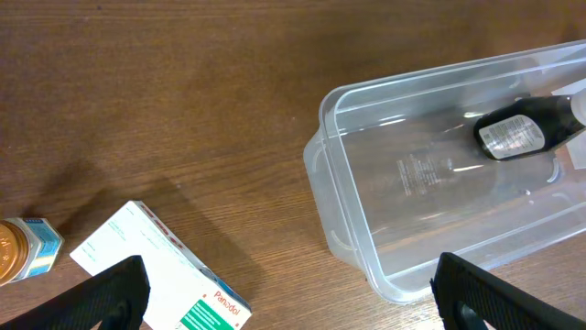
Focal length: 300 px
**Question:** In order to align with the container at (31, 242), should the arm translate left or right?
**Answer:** left

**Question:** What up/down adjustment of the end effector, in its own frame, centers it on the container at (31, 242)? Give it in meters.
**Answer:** 0.051 down

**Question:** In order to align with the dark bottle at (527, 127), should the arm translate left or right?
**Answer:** right

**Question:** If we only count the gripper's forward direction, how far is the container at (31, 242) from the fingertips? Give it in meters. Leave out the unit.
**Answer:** 0.072

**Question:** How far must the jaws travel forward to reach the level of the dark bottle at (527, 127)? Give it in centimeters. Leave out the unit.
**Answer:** 17.1

